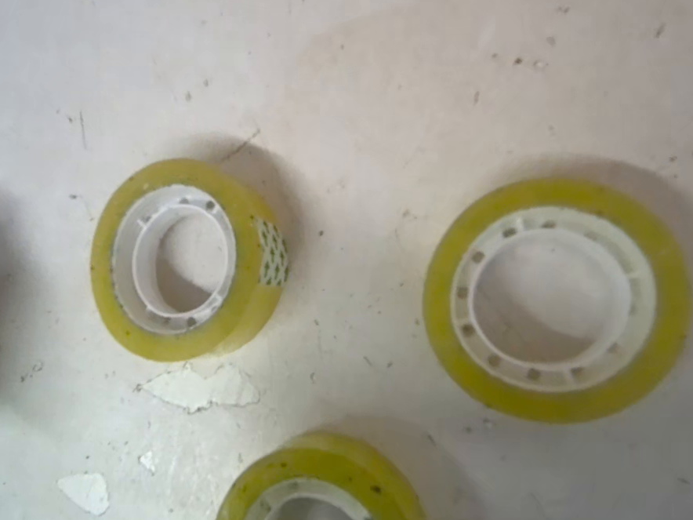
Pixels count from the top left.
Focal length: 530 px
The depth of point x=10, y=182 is 16.3 centimeters.
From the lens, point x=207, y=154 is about 14.8 centimeters away.
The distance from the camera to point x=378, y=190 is 13.7 centimeters.
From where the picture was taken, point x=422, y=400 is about 13.0 centimeters away.
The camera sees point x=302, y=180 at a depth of 14.1 centimeters.
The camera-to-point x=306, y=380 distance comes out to 13.6 centimeters.
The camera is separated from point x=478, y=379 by 11.0 centimeters.
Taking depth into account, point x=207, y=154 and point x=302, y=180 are 3.0 centimeters apart.
